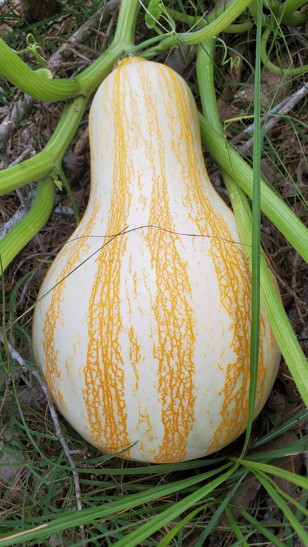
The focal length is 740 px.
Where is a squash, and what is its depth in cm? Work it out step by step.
Pixel: (150, 287)
Edges: (137, 57), (159, 459)
Apparent size = sqrt((159 - 137)**2 + (459 - 57)**2) = 403 px
Actual size ~ 30.0 cm
Depth = focal length * actual size / apparent size = 740 * 30.0 / 403 = 55.1 cm
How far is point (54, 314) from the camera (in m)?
0.57
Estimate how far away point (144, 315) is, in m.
0.53
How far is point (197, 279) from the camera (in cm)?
54.1
